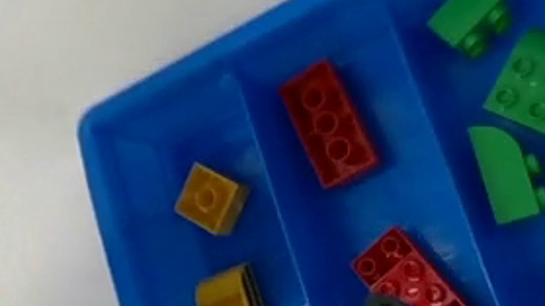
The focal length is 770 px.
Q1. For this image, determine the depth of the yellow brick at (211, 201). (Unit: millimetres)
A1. About 447 mm.

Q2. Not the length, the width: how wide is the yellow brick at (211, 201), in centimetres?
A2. About 3.5 cm.

